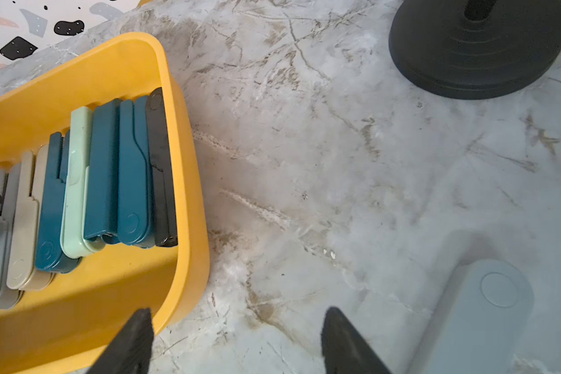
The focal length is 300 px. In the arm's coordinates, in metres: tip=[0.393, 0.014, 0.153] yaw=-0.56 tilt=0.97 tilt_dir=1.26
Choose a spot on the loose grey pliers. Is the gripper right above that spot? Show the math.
Loose grey pliers: pixel (471, 329)
Where the gripper would land: (305, 320)
Gap right in the image: about 0.093 m
Gap up in the image: about -0.003 m
Image right, in the arm's axes = (cos(yaw), sin(yaw)) = (cos(-0.56), sin(-0.56)) = (0.847, -0.531)
Image up, in the arm's axes = (-sin(yaw), cos(yaw)) = (0.531, 0.847)
Move = gap right * image right + gap up * image up = 0.093 * (0.847, -0.531) + (-0.003) * (0.531, 0.847) = (0.077, -0.052) m
Goal = tip + move = (0.393, 0.014) + (0.077, -0.052) = (0.470, -0.038) m
Length of the move = sqrt(0.077^2 + (-0.052)^2) = 0.093 m
Lined up (within 0.02 m)? 0.093 >= 0.02, so no
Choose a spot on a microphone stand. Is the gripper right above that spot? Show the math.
Microphone stand: pixel (476, 34)
Where the gripper would land: (305, 320)
Gap right in the image: about 0.149 m
Gap up in the image: about 0.181 m
Image right, in the arm's axes = (cos(yaw), sin(yaw)) = (cos(-0.56), sin(-0.56)) = (0.847, -0.531)
Image up, in the arm's axes = (-sin(yaw), cos(yaw)) = (0.531, 0.847)
Move = gap right * image right + gap up * image up = 0.149 * (0.847, -0.531) + 0.181 * (0.531, 0.847) = (0.222, 0.074) m
Goal = tip + move = (0.393, 0.014) + (0.222, 0.074) = (0.615, 0.088) m
Length of the move = sqrt(0.222^2 + 0.074^2) = 0.234 m
Lined up (within 0.02 m)? 0.234 >= 0.02, so no
